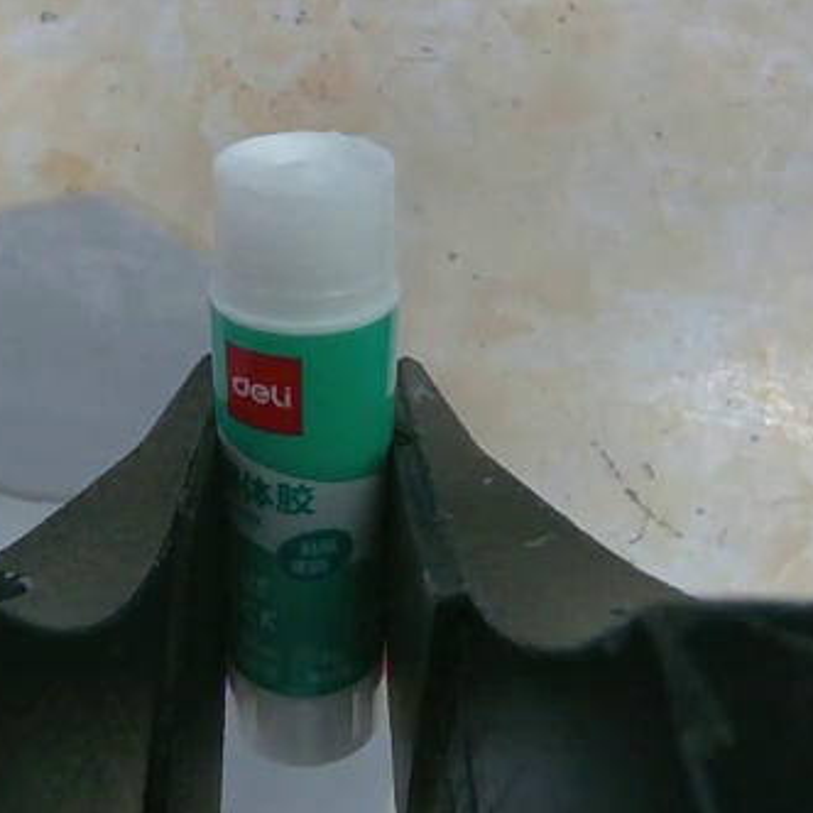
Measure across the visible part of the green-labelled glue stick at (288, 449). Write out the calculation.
Real size ≈ 1.7 cm
Opposite edges: (226, 449), (385, 449)
Size in the image = 385 - 226 = 159 px
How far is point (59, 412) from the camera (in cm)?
29.5
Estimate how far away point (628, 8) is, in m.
0.329
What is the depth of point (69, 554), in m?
0.082
